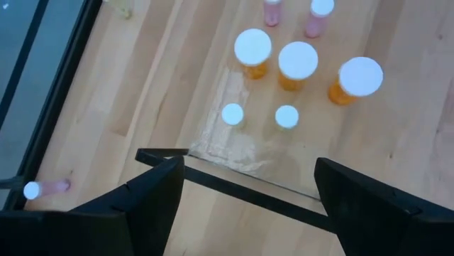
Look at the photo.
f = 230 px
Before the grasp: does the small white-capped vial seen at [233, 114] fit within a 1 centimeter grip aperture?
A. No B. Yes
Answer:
A
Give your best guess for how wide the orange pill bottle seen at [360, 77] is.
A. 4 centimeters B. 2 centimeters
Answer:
A
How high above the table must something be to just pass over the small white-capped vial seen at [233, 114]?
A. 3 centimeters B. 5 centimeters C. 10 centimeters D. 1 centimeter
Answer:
C
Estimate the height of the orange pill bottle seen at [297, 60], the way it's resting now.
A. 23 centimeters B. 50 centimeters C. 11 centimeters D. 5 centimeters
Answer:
C
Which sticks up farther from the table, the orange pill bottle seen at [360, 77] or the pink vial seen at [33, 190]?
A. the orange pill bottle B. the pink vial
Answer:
A
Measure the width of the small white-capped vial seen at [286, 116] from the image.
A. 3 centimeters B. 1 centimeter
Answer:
A
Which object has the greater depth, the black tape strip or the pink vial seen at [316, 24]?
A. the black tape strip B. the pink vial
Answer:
B
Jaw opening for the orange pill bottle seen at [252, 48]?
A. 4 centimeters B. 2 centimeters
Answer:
A
